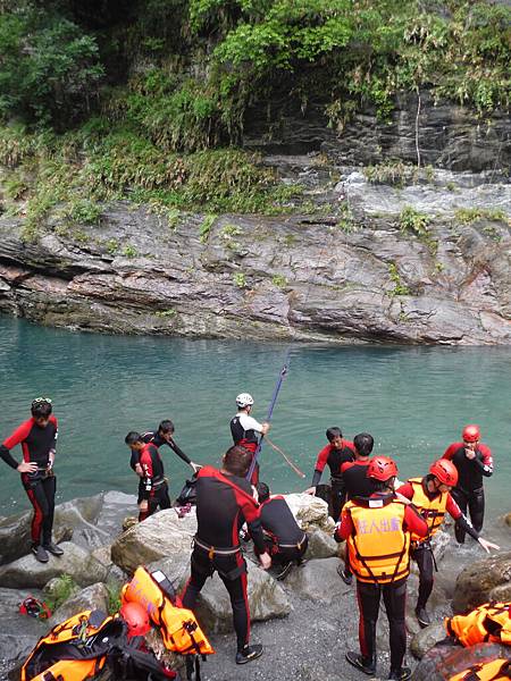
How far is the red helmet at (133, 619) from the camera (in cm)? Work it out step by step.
Edge pixels: (134, 602), (134, 636)
Actual size ~ 23.2 cm
Size in pixels = 636 - 602 = 34 px
Focal length ~ 550 px
Depth = focal length * actual size / size in pixels = 550 * 23.2 / 34 = 375.3 cm
